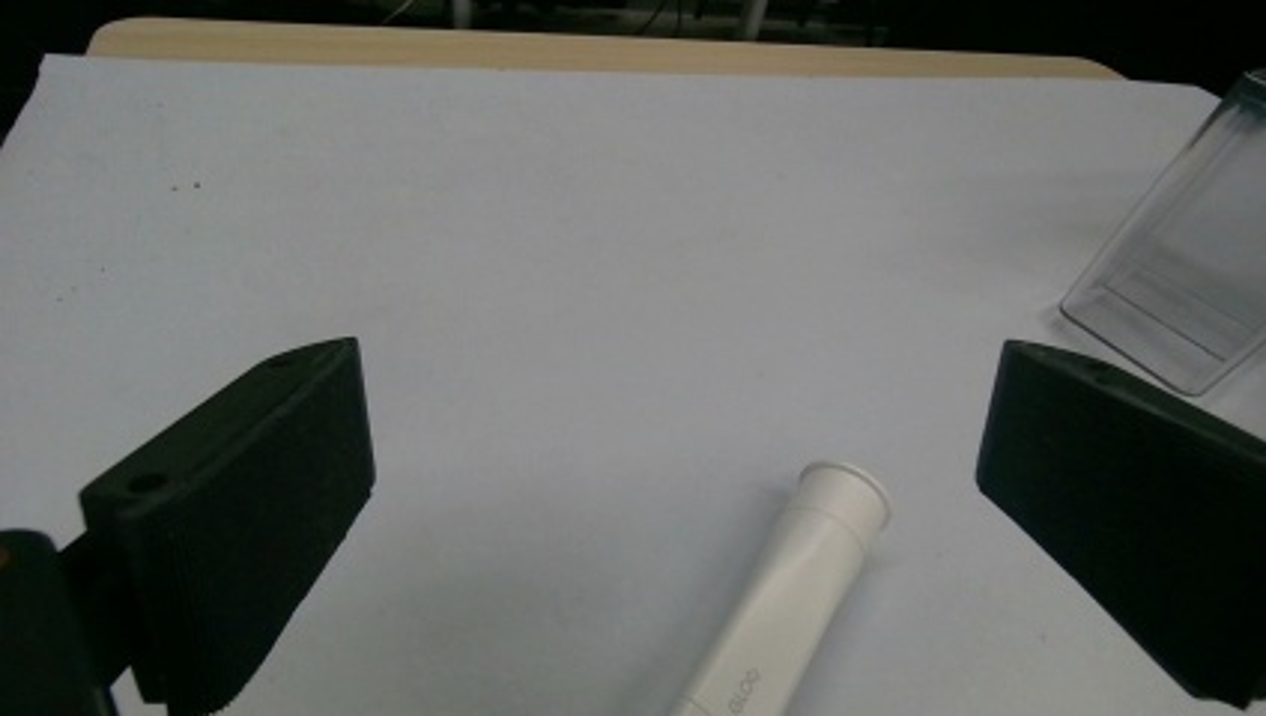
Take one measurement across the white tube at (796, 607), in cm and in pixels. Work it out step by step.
True span ≈ 2.0 cm
Opposite edges: (751, 584), (825, 623)
Span in the image = √((825 − 751)² + (623 − 584)²) = 84 px
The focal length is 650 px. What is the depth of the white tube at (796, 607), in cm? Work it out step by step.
Distance = focal length × true span ÷ span in the image = 650 × 2.0 ÷ 84 = 15.5 cm
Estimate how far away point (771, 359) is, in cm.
24.1
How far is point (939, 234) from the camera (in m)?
0.32
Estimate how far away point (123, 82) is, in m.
0.28
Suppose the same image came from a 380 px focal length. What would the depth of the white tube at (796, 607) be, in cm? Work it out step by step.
Distance = focal length × true span ÷ span in the image = 380 × 2.0 ÷ 84 = 9.0 cm
